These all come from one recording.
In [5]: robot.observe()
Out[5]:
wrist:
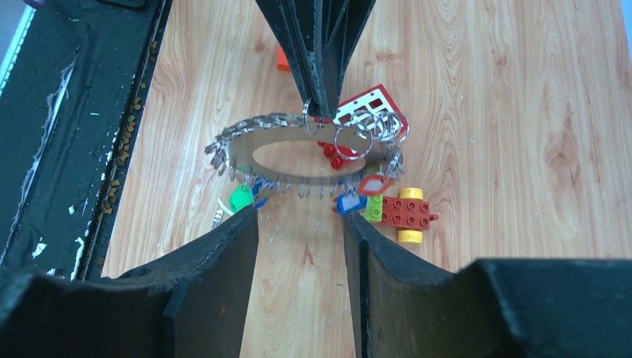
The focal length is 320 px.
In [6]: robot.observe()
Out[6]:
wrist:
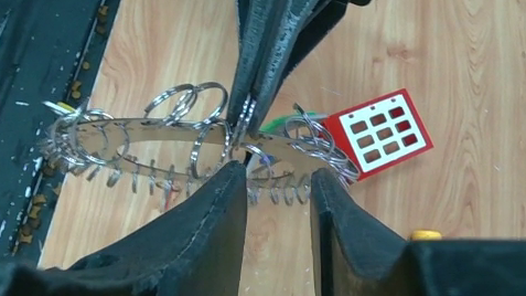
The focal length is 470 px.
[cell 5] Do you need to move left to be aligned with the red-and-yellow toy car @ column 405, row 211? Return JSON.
{"result": false}
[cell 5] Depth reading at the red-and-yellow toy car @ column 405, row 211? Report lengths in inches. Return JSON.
{"result_in": 13.9}
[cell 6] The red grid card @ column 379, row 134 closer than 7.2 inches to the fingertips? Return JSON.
{"result": false}
